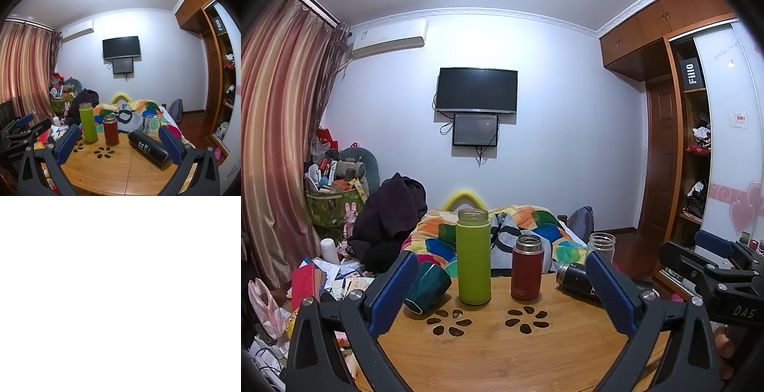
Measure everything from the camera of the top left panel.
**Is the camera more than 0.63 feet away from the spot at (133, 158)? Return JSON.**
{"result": true}

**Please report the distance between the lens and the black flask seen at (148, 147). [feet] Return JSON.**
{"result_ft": 0.9}

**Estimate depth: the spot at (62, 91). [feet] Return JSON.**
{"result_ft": 5.9}

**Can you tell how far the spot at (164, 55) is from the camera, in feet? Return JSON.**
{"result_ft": 5.3}

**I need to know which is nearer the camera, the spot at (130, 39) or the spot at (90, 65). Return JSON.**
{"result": "spot at (130, 39)"}

